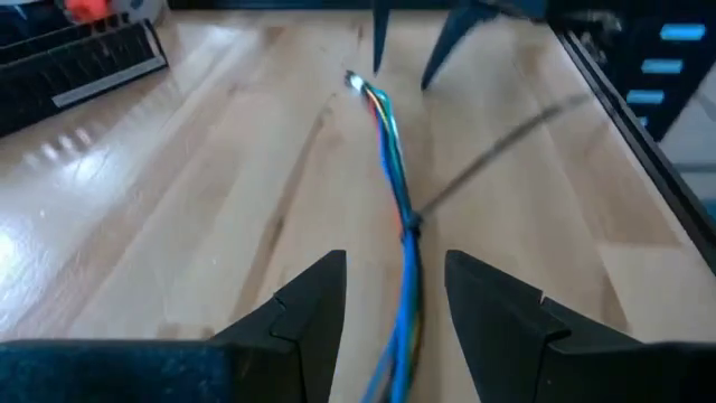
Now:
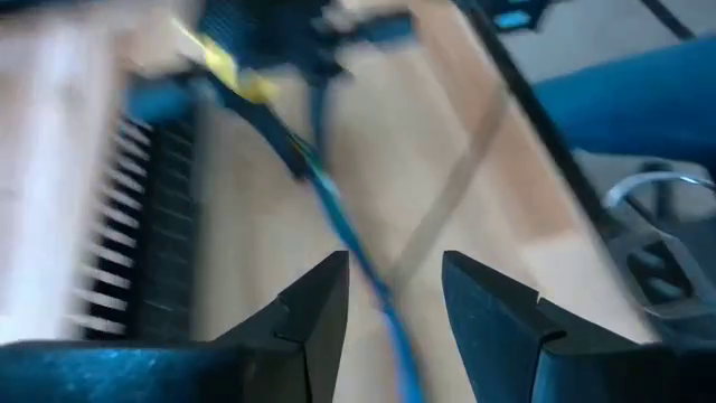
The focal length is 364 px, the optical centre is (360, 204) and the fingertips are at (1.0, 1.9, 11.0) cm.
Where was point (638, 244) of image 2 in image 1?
out of view
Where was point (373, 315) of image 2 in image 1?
[395, 245]
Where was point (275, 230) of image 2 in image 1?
[329, 162]
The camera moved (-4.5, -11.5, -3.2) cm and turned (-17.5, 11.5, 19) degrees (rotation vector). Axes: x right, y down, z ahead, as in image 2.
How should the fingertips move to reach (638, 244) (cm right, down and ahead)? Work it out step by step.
Match in image 1: out of view, so can't triangulate
Estimated depth ~ 23.1 cm
Right of the camera ~ 17.9 cm
Down from the camera ~ 2.6 cm
Offset = (right, down, depth) - fingertips = (17.9, 2.6, 23.1) - (1.0, 1.9, 11.0) = (16.9, 0.7, 12.1) cm
Would the fingertips close on that exact spot? no
